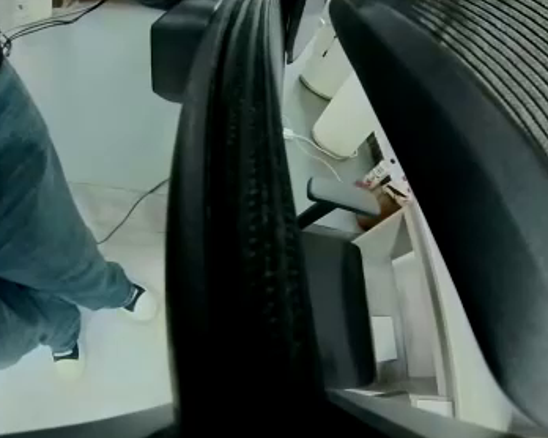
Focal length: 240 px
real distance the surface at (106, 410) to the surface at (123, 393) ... 97 millimeters
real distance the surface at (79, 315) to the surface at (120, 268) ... 236 millimeters
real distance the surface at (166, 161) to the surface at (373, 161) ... 1198 millimeters
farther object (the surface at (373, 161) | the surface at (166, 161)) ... the surface at (373, 161)
